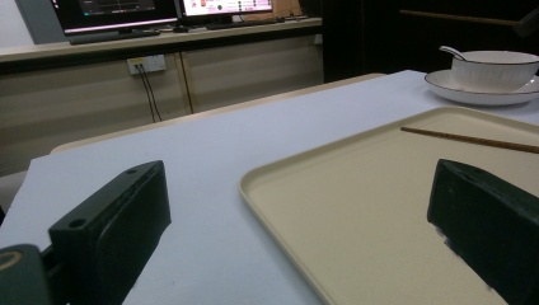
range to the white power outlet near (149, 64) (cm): 137.9
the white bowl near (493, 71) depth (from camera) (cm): 43.2
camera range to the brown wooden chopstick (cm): 31.8
